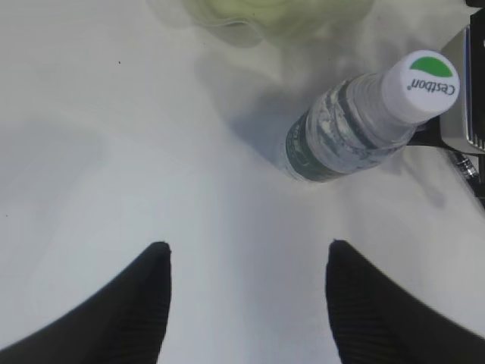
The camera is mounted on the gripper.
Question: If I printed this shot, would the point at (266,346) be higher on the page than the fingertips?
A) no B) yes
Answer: A

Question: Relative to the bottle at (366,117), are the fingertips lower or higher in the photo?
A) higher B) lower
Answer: B

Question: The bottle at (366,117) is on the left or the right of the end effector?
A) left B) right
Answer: B

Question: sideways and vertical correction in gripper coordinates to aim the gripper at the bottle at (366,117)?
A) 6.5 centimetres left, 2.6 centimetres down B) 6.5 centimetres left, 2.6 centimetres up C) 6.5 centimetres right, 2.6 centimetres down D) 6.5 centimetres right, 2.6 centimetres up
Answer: D

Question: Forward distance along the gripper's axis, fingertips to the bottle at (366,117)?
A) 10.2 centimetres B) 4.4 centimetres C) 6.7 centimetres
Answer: A

